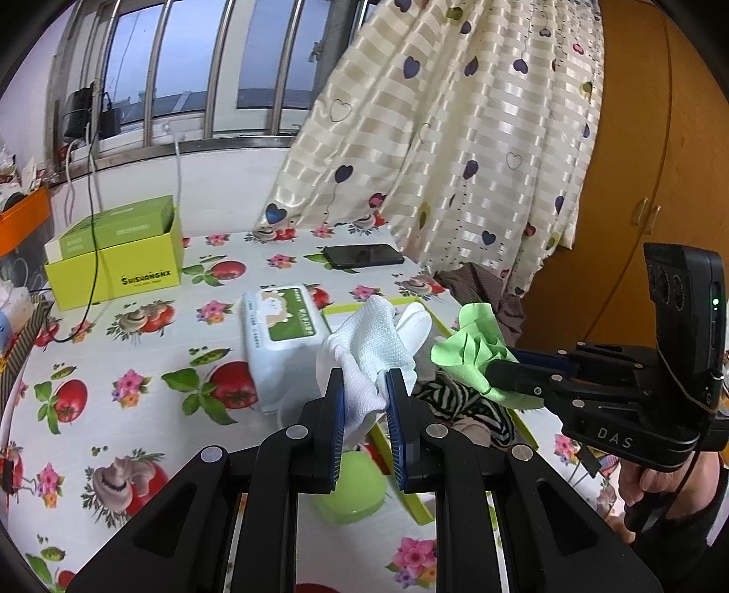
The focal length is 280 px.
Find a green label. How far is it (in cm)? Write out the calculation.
Pixel: (284, 307)
Endpoints: (265, 320), (306, 307)
Apparent size = √((306 − 265)² + (320 − 307)²) = 43 px
True size ≈ 4.7 cm
Depth = focal length × true size ÷ apparent size = 280 × 4.7 ÷ 43 = 30.6 cm
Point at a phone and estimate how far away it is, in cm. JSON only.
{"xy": [342, 256], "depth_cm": 55.2}
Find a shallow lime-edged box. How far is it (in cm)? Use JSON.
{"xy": [148, 264], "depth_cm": 35.0}
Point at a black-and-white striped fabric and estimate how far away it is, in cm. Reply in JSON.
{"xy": [451, 400], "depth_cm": 26.7}
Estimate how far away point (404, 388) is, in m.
0.103
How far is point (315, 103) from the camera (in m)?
0.457
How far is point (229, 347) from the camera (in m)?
0.325
